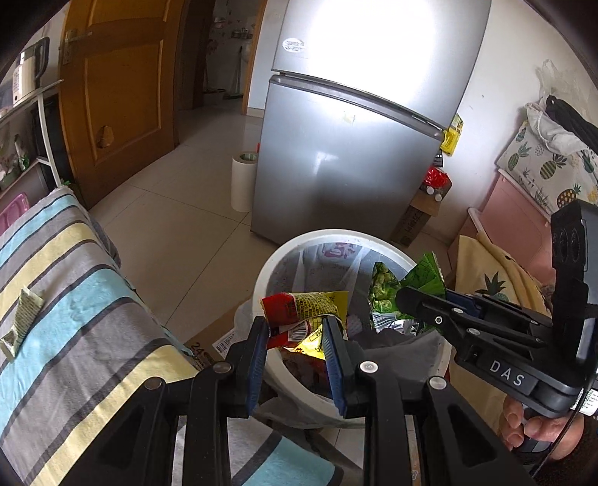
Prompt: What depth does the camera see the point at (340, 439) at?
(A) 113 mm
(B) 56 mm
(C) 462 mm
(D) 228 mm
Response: C

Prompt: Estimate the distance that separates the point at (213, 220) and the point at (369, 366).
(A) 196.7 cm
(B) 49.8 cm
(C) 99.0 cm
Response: C

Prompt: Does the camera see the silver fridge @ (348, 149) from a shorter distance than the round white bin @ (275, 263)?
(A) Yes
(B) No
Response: B

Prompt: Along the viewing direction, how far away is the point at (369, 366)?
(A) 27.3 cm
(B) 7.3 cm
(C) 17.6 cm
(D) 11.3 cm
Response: B

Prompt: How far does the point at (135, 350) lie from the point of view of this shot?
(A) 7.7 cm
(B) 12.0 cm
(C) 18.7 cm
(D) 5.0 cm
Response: B

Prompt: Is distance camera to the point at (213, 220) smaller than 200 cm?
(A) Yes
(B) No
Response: A

